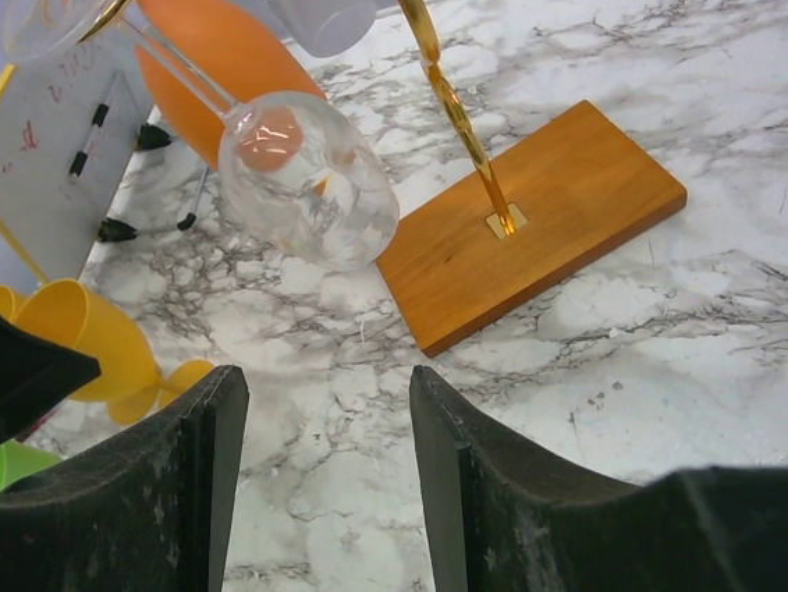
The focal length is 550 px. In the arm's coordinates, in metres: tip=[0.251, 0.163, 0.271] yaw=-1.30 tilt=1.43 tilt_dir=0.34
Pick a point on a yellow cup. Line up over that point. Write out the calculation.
Yellow cup: pixel (66, 315)
Spot straight below the gripper: (528, 524)
Error right in the picture ≈ -0.297 m
Error up in the picture ≈ 0.158 m
Picture right, in the arm's axes = (cos(yaw), sin(yaw)) = (cos(-1.30), sin(-1.30)) = (0.267, -0.964)
Picture up, in the arm's axes = (-sin(yaw), cos(yaw)) = (0.964, 0.267)
Move = error right × picture right + error up × picture up = -0.297 × (0.267, -0.964) + 0.158 × (0.964, 0.267) = (0.073, 0.328) m
Goal = tip + move = (0.251, 0.163) + (0.073, 0.328) = (0.324, 0.491) m
Length of the move = √(0.073² + 0.328²) = 0.336 m
Lined up to begin with (within 0.02 m)? 0.336 ≥ 0.02, so no
